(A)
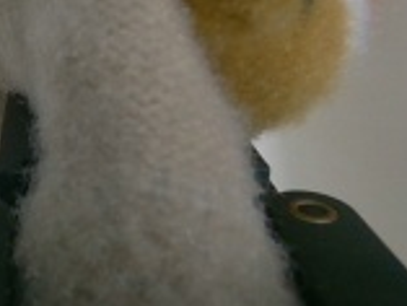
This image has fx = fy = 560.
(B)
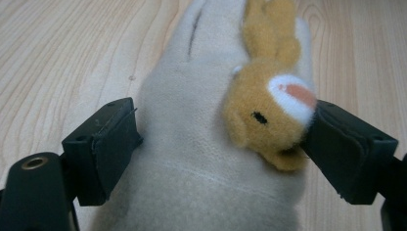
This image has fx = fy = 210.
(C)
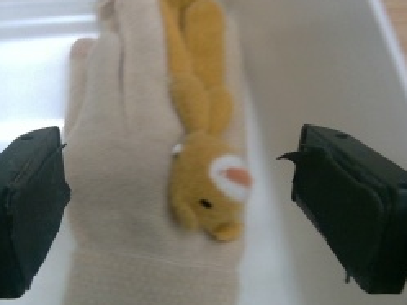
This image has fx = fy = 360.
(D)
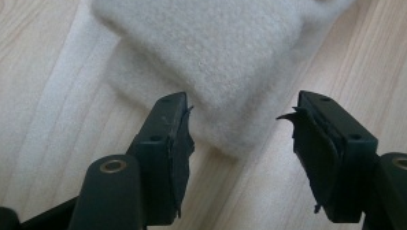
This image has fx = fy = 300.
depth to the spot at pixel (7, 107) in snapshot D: 5in.
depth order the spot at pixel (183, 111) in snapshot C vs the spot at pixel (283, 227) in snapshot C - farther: The spot at pixel (283, 227) in snapshot C.
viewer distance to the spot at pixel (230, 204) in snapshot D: 5in.
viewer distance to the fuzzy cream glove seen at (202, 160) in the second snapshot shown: 3in.
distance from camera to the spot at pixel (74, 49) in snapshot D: 6in.
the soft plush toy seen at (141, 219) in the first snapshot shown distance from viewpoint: 3in.
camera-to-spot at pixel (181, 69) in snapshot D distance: 5in.
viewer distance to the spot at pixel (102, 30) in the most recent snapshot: 6in.
